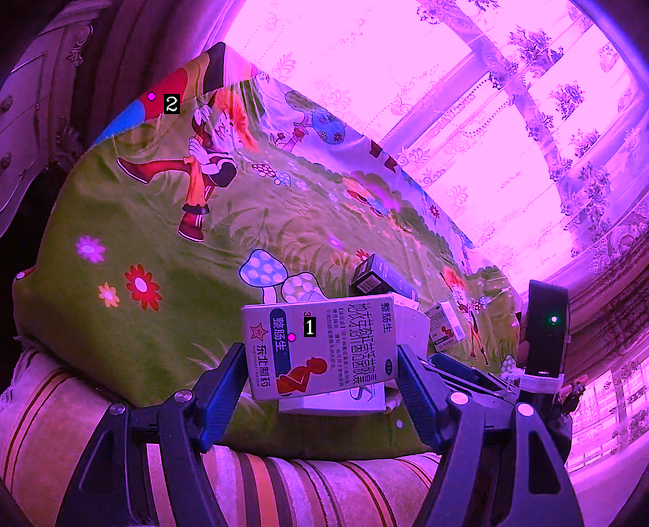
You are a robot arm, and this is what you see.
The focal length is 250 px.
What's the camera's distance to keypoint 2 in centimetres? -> 15.2 cm
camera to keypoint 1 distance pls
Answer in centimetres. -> 10.0 cm
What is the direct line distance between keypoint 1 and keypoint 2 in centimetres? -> 26.0 cm
